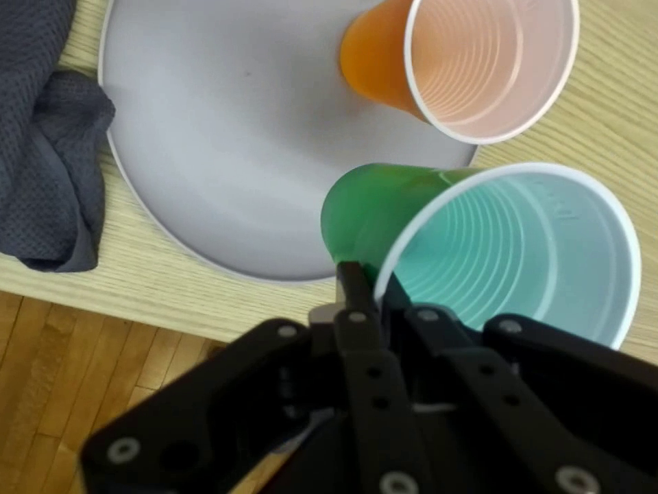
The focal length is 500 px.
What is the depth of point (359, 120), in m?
0.348
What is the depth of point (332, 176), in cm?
35.7
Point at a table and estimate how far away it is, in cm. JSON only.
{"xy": [139, 281], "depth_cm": 35.8}
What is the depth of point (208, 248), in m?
0.353
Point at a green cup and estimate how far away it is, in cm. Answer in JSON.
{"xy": [475, 248], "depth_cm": 22.4}
